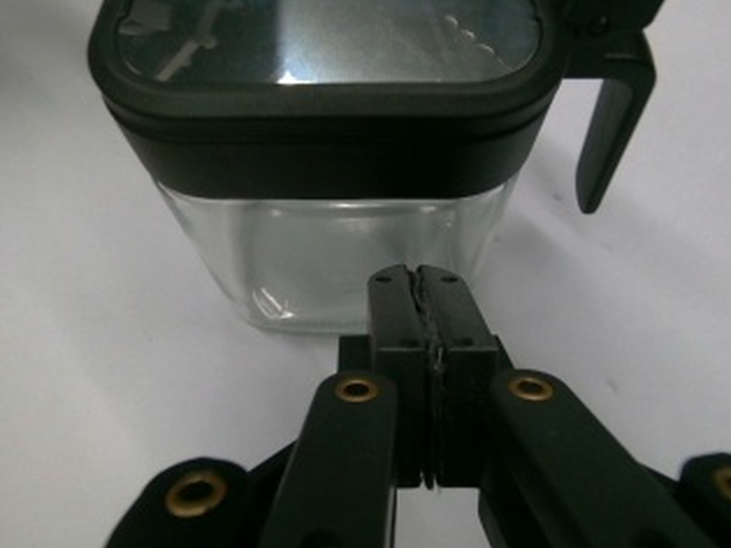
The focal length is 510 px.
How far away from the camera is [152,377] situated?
14.2cm

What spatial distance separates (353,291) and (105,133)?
4.61 inches

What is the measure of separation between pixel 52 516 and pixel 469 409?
0.114 m

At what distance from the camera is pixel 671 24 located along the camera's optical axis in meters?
0.210

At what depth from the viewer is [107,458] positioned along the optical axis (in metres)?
0.132

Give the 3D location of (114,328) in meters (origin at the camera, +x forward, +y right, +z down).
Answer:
(0.149, -0.074, 0.016)

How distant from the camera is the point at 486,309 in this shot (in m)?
0.152

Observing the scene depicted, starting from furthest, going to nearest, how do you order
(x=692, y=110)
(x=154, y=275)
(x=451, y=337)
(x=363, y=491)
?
(x=692, y=110) → (x=154, y=275) → (x=451, y=337) → (x=363, y=491)

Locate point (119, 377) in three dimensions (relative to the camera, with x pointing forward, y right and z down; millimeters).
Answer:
(142, -69, 29)

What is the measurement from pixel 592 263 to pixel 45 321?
0.168m

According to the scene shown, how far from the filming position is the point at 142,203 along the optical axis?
16.9 centimetres

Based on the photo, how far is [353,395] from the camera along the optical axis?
72mm

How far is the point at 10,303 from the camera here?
0.500 ft

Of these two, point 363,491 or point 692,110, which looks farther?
point 692,110

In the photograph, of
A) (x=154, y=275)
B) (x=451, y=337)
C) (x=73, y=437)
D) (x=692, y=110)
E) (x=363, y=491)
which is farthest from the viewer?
(x=692, y=110)

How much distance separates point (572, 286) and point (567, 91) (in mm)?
84

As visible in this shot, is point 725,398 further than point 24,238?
No

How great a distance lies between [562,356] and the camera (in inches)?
5.70

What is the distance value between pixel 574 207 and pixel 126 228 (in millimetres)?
148

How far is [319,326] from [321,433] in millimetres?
80

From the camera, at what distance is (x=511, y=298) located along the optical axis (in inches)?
6.03

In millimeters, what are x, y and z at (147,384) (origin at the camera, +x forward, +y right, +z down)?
(141, -61, 31)

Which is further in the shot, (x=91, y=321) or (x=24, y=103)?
(x=24, y=103)
